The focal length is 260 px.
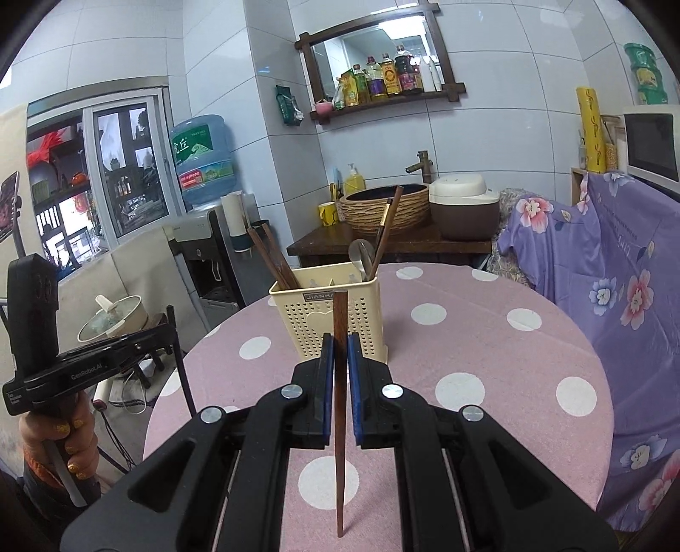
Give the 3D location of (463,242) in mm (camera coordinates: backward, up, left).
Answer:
(-763, 101, -391)

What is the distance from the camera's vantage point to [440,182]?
2.398 ft

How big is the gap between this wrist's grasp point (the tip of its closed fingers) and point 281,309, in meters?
0.23

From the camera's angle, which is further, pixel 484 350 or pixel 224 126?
pixel 224 126

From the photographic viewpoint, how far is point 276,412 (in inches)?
2.78

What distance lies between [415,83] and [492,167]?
51.4cm

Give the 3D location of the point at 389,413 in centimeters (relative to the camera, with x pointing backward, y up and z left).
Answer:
(-7.5, -4.5, -1.6)

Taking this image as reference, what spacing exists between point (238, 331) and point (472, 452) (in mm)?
581

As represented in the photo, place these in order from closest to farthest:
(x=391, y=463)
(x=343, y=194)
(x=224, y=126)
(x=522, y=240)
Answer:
1. (x=391, y=463)
2. (x=522, y=240)
3. (x=224, y=126)
4. (x=343, y=194)

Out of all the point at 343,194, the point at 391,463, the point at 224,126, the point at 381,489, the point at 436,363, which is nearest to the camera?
the point at 381,489

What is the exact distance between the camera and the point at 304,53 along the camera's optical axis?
3.350 feet

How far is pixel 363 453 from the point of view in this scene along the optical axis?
25.1cm

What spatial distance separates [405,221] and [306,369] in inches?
34.26

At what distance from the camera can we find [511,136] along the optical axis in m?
0.87

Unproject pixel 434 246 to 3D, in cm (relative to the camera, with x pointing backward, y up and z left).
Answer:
(-81.3, 9.0, -30.7)

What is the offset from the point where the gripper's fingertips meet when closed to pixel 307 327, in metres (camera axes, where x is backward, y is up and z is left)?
(-0.225, -0.036, 0.046)

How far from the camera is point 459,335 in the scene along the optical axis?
0.40 m

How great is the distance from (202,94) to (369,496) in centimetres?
157.3

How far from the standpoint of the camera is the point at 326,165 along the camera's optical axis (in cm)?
133.3

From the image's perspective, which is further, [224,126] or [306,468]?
[224,126]

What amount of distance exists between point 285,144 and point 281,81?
35.1 centimetres

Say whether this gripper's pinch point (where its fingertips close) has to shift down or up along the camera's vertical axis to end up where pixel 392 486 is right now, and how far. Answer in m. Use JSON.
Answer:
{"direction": "down", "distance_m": 0.187}

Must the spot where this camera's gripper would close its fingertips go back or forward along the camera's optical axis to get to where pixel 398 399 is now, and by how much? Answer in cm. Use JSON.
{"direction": "back", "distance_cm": 5.2}

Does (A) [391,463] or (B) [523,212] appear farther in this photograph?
(B) [523,212]

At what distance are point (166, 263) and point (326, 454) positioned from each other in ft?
3.80

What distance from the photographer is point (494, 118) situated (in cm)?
86.4

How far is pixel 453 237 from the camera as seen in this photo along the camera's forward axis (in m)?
0.78
